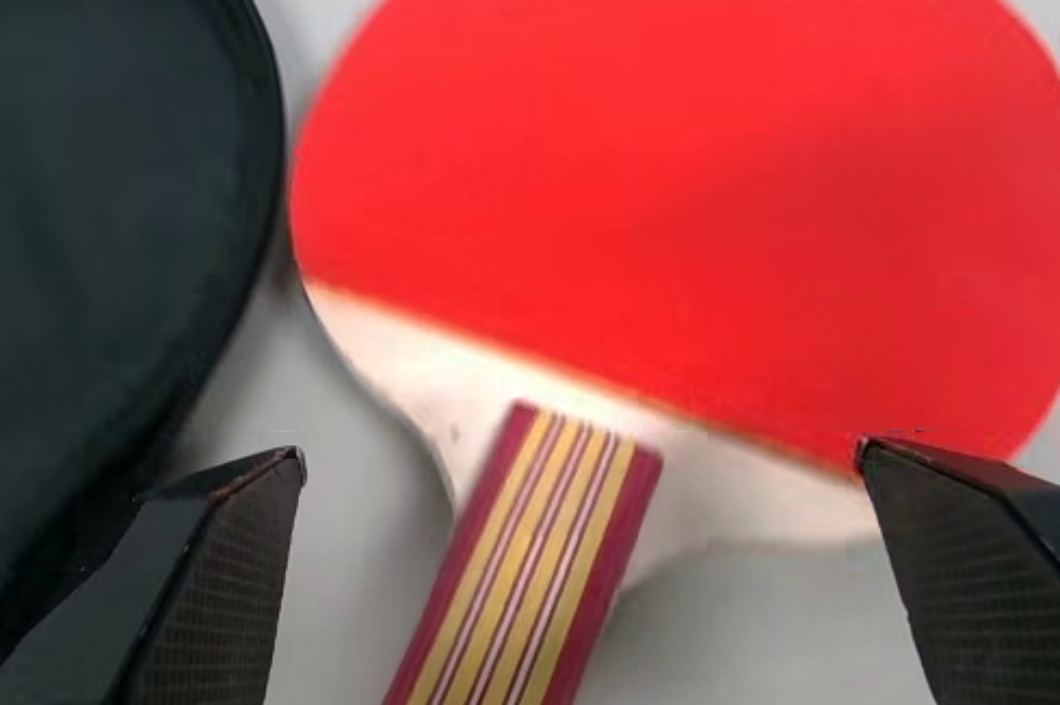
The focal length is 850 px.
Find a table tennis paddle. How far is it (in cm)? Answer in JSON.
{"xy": [695, 182], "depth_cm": 17.7}
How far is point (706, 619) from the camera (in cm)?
15.2
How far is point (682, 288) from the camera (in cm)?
16.7
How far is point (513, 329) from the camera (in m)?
0.164
